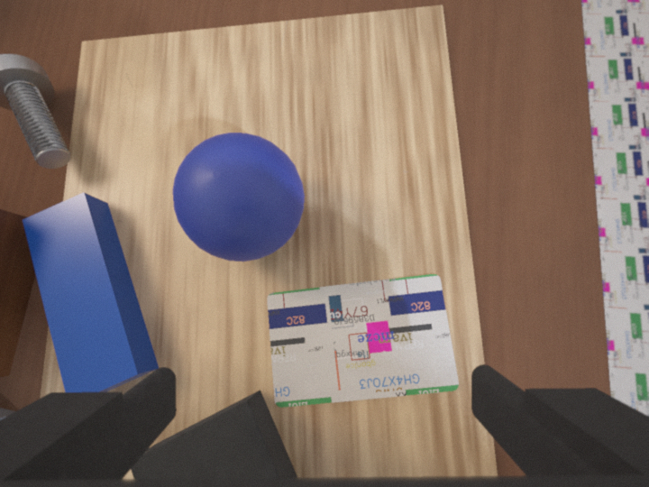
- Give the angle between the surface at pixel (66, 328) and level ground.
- approx. 0 degrees
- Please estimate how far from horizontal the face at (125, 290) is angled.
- approx. 90 degrees
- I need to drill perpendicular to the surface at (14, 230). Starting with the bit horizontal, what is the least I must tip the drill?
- approx. 0 degrees
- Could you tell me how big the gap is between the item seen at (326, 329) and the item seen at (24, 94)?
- approx. 0.13 m
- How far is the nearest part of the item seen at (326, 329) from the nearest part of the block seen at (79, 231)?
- approx. 0.06 m
